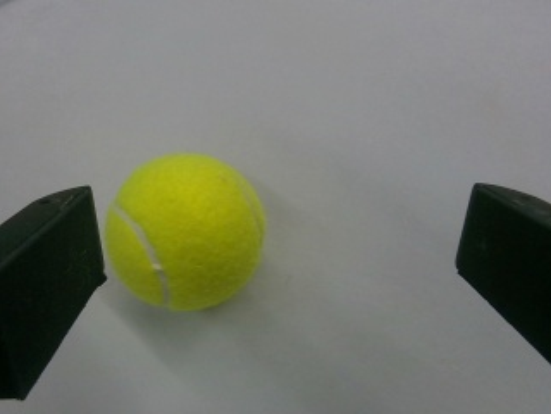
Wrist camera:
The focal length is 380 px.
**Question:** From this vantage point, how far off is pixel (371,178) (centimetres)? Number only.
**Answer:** 21.6

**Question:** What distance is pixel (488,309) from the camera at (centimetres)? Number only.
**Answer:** 17.6

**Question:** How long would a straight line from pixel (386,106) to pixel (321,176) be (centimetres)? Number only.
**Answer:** 7.4

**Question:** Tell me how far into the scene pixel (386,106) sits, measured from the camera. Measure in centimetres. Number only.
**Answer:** 24.7

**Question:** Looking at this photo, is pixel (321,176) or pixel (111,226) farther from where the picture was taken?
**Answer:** pixel (321,176)

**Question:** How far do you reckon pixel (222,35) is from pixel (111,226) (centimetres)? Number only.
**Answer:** 20.4

